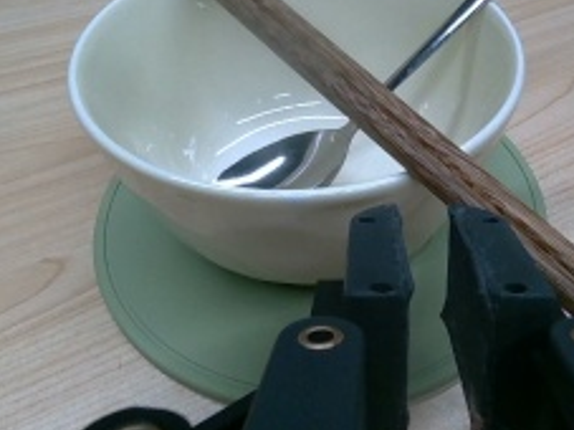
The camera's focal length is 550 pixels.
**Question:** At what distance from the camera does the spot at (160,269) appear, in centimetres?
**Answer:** Around 18.7 cm.

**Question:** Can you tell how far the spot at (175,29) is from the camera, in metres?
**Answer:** Around 0.187 m.

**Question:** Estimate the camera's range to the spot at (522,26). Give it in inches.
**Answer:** Around 10.9 in.

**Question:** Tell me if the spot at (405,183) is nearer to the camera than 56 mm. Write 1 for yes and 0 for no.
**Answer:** 0

